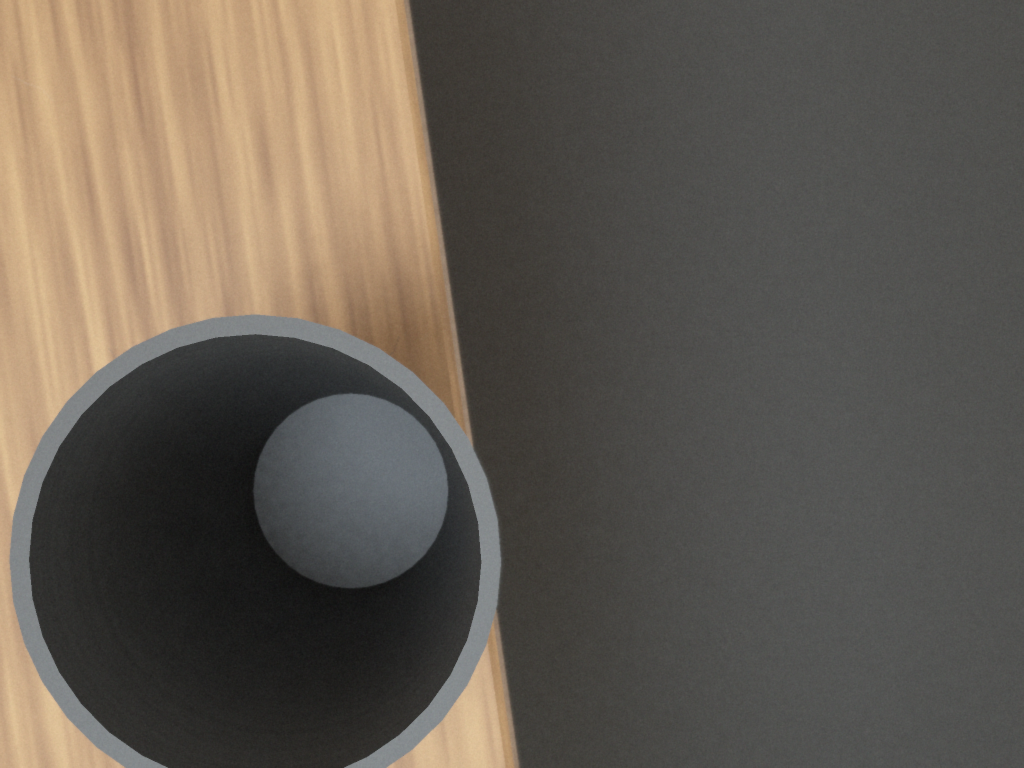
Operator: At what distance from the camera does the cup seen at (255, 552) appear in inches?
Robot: 11.0
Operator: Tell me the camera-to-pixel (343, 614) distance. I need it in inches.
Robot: 10.6
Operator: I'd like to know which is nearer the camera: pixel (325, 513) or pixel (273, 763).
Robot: pixel (273, 763)
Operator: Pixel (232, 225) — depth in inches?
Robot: 11.6
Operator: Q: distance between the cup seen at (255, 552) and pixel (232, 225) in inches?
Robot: 3.1
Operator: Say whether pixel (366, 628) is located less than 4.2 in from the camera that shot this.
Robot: nope
